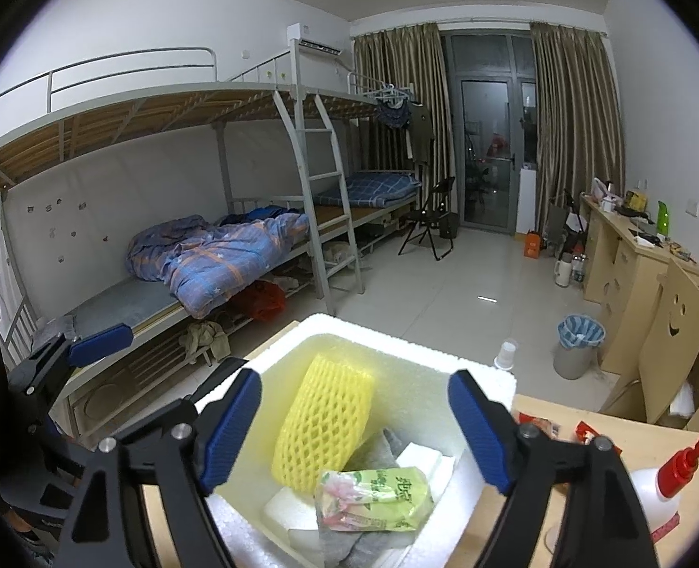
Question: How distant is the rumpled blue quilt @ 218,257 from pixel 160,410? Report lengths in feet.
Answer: 4.2

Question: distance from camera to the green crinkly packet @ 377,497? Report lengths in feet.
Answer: 0.5

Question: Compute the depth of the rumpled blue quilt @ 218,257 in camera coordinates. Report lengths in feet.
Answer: 4.1

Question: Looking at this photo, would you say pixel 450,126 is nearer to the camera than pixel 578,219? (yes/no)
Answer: No

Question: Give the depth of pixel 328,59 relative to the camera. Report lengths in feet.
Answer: 9.2

